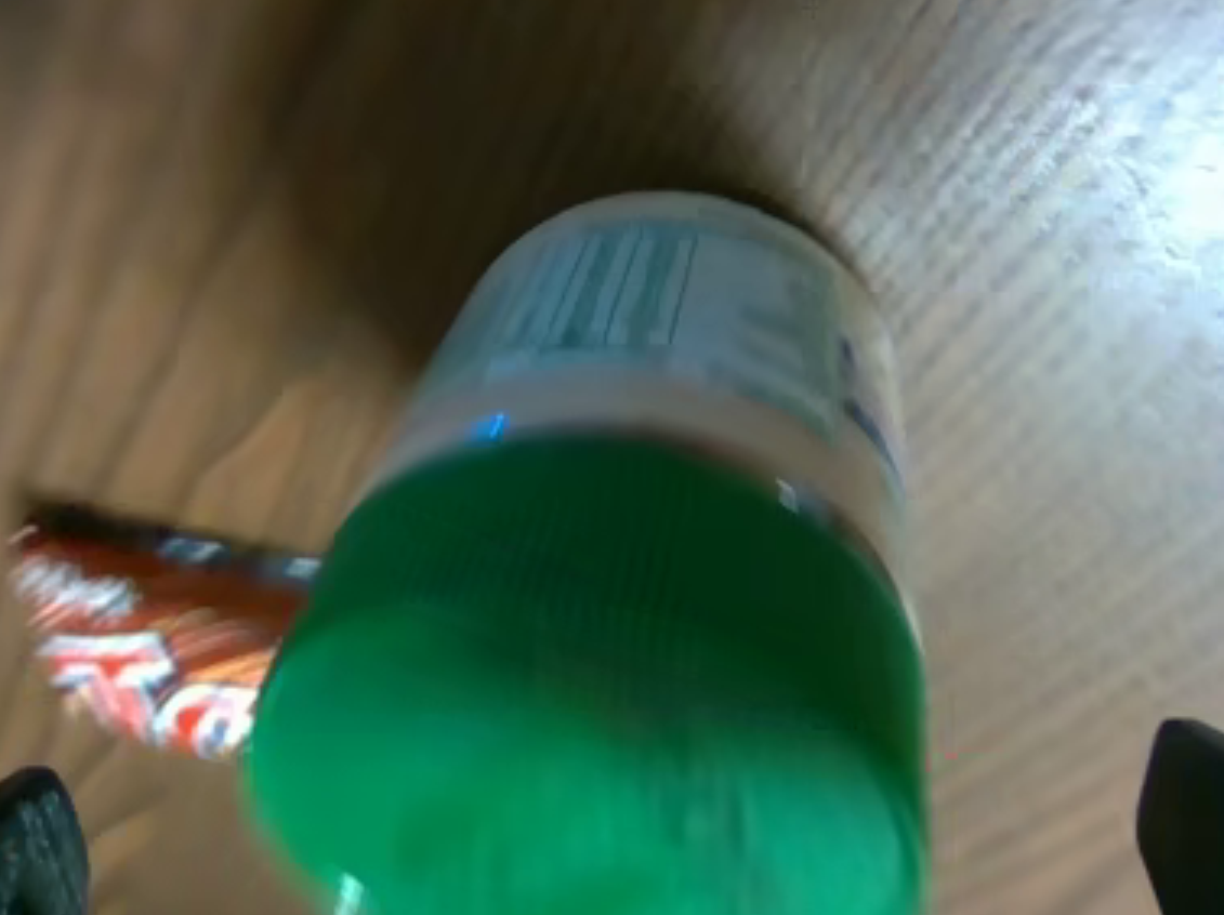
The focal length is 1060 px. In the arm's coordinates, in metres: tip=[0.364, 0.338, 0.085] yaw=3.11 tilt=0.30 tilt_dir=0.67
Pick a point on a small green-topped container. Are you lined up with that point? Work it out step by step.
Small green-topped container: at (582, 747)
Spot straight below the gripper: (592, 809)
Gap right in the image ≈ -0.001 m
Gap up in the image ≈ 0.008 m
Image right, in the arm's axes = (cos(yaw), sin(yaw)) = (cos(3.11), sin(3.11)) = (-1.000, 0.032)
Image up, in the arm's axes = (-sin(yaw), cos(yaw)) = (-0.032, -1.000)
Move = gap right × image right + gap up × image up = -0.001 × (-1.000, 0.032) + 0.008 × (-0.032, -1.000) = (0.001, -0.008) m
Target = tip + move = (0.364, 0.338) + (0.001, -0.008) = (0.365, 0.330) m
Distance to move = √(0.001² + (-0.008)²) = 0.008 m
Lined up (within 0.02 m)? 0.008 < 0.02, so yes
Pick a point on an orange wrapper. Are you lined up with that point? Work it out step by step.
Orange wrapper: at (163, 605)
Spot straight below the gripper: (592, 809)
Gap right in the image ≈ -0.099 m
Gap up in the image ≈ -0.056 m (measured parallel to the ground, though from here the point appears above the landing spot)
Image right, in the arm's axes = (cos(yaw), sin(yaw)) = (cos(3.11), sin(3.11)) = (-1.000, 0.032)
Image up, in the arm's axes = (-sin(yaw), cos(yaw)) = (-0.032, -1.000)
Move = gap right × image right + gap up × image up = -0.099 × (-1.000, 0.032) + (-0.056) × (-0.032, -1.000) = (0.101, 0.053) m
Target = tip + move = (0.364, 0.338) + (0.101, 0.053) = (0.465, 0.391) m
Distance to move = √(0.101² + 0.053²) = 0.114 m
Lined up (within 0.02 m)? 0.114 ≥ 0.02, so no
